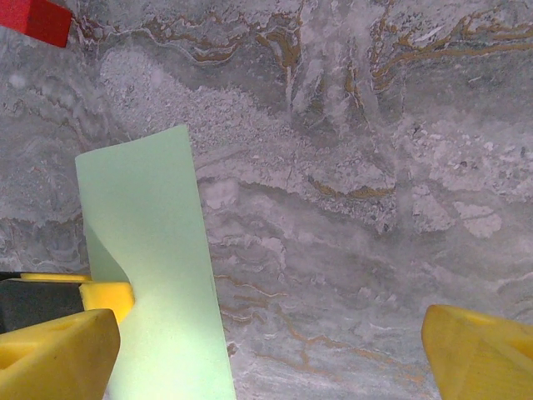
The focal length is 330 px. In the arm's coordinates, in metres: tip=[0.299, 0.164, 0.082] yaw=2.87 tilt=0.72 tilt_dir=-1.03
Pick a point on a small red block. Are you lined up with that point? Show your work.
Small red block: pixel (42, 20)
Where the gripper would land if lowered straight down: (348, 280)
Gap right in the picture ≈ -0.224 m
Gap up in the picture ≈ 0.182 m
Picture right, in the arm's axes = (cos(yaw), sin(yaw)) = (cos(2.87), sin(2.87)) = (-0.963, 0.268)
Picture up, in the arm's axes = (-sin(yaw), cos(yaw)) = (-0.268, -0.963)
Move = gap right × picture right + gap up × picture up = -0.224 × (-0.963, 0.268) + 0.182 × (-0.268, -0.963) = (0.167, -0.235) m
Goal = tip + move = (0.299, 0.164) + (0.167, -0.235) = (0.466, -0.071) m
Length of the move = √(0.167² + (-0.235)²) = 0.288 m
Lined up (within 0.02 m)? 0.288 ≥ 0.02, so no
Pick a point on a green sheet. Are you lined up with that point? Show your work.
Green sheet: pixel (143, 221)
Where the gripper would land if lowered straight down: (348, 280)
Gap right in the picture ≈ -0.137 m
Gap up in the picture ≈ 0.026 m
Picture right, in the arm's axes = (cos(yaw), sin(yaw)) = (cos(2.87), sin(2.87)) = (-0.963, 0.268)
Picture up, in the arm's axes = (-sin(yaw), cos(yaw)) = (-0.268, -0.963)
Move = gap right × picture right + gap up × picture up = -0.137 × (-0.963, 0.268) + 0.026 × (-0.268, -0.963) = (0.125, -0.062) m
Goal = tip + move = (0.299, 0.164) + (0.125, -0.062) = (0.424, 0.102) m
Length of the move = √(0.125² + (-0.062)²) = 0.140 m
Lined up (within 0.02 m)? 0.140 ≥ 0.02, so no
